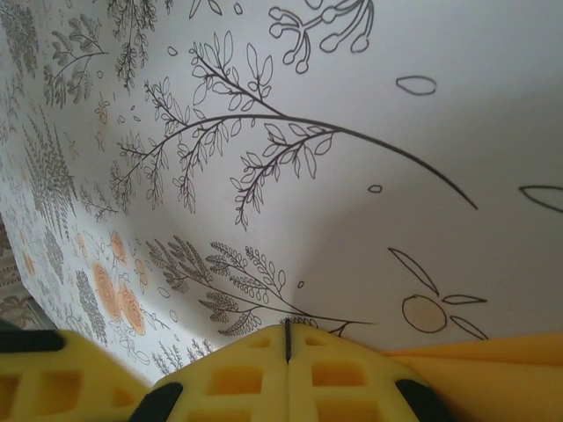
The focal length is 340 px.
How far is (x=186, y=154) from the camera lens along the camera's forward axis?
0.111 meters

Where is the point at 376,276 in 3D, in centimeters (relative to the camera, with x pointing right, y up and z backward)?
(1.9, -1.4, -7.1)

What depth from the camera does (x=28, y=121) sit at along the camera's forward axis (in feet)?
0.854

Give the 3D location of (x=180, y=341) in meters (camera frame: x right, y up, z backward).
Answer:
(-0.047, -0.059, -0.154)

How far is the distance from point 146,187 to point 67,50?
87 millimetres

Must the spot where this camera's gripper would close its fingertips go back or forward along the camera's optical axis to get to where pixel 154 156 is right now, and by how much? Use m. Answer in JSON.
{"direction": "forward", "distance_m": 0.034}

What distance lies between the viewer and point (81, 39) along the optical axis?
0.490 ft

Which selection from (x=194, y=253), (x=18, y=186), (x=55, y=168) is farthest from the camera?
(x=18, y=186)

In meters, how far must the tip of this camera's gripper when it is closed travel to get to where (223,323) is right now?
0.036

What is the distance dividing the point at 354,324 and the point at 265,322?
3.4 cm

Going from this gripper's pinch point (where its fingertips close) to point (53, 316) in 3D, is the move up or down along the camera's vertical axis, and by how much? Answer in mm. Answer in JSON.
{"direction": "down", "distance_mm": 97}

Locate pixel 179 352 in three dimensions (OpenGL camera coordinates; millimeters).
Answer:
(-48, -66, -158)

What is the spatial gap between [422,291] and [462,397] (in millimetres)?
20

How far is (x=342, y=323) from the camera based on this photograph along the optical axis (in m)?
0.081

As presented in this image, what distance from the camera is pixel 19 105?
10.47 inches

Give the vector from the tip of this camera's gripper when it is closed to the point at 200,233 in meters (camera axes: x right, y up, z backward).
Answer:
(-0.030, 0.028, -0.024)

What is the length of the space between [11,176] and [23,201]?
0.124 feet

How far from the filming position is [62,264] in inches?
11.81

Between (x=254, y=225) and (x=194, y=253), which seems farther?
(x=194, y=253)

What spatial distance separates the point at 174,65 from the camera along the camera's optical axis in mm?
104

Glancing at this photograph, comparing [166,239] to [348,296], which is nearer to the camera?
[348,296]

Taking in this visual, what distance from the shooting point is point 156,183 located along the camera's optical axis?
0.132 meters

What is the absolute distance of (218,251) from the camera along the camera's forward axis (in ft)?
0.368

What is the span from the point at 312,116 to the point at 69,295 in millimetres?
330

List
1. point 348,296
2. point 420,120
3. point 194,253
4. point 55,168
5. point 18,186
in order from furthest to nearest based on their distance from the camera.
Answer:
1. point 18,186
2. point 55,168
3. point 194,253
4. point 348,296
5. point 420,120

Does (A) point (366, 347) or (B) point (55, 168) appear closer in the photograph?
(A) point (366, 347)

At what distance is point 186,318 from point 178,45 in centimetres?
10.4
